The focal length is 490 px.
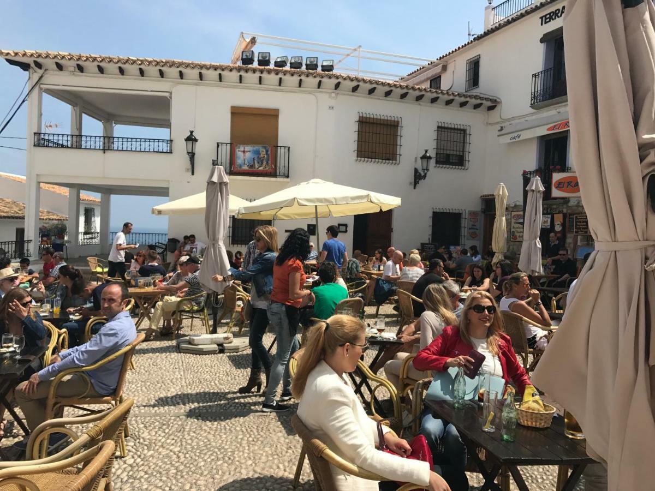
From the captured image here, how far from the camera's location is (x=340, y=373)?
259cm

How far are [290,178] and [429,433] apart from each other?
44.6ft

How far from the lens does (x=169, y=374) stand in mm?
5805

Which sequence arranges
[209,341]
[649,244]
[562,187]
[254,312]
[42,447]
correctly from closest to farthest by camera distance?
[649,244] < [42,447] < [254,312] < [209,341] < [562,187]

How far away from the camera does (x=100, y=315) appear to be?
5816mm

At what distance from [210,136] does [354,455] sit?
14.6 m

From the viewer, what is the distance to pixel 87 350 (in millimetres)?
3586

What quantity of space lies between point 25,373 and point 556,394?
3875 millimetres

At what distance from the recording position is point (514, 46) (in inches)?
662

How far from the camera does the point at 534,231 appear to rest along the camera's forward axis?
9.77 meters

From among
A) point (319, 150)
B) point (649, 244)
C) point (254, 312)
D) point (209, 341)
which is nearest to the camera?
point (649, 244)

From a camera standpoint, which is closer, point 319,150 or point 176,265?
point 176,265

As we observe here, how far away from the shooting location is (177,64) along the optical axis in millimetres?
14836

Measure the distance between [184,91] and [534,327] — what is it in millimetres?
13323

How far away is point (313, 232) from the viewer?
1469 cm

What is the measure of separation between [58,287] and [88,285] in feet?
1.21

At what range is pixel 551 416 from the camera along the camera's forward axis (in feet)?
8.66

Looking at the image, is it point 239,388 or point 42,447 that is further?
point 239,388

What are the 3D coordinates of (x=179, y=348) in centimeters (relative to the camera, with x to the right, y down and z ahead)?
(-207, 145, 690)

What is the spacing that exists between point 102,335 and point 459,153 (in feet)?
52.9

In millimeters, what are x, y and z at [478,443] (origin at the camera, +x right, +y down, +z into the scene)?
(760, 996, 2479)

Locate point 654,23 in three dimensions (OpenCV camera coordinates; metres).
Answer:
(1.29, -0.87, 1.93)

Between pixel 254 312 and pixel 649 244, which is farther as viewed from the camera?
pixel 254 312
